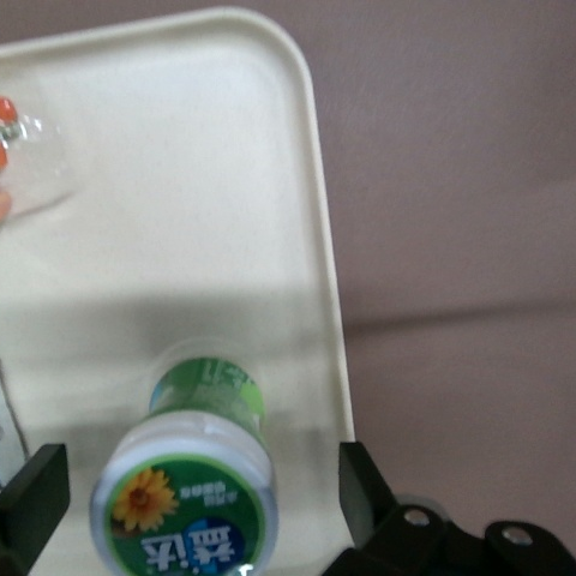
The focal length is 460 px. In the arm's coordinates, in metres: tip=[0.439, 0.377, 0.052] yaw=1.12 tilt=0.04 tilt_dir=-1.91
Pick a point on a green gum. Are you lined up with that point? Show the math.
Green gum: pixel (190, 481)
Going straight down, the gripper lands at: (207, 447)
Error right in the image ≈ -0.003 m
Error up in the image ≈ 0.003 m
Image right, in the arm's axes = (cos(yaw), sin(yaw)) = (cos(1.12), sin(1.12)) = (0.436, 0.900)
Image up, in the arm's axes = (-sin(yaw), cos(yaw)) = (-0.900, 0.436)
Move = error right * image right + error up * image up = -0.003 * (0.436, 0.900) + 0.003 * (-0.900, 0.436) = (-0.004, -0.001) m
New position = tip + move = (0.439, 0.377) + (-0.004, -0.001) = (0.435, 0.376) m
Length of the move = sqrt((-0.004)^2 + (-0.001)^2) = 0.004 m
Lined up (within 0.02 m)? 0.004 < 0.02, so yes
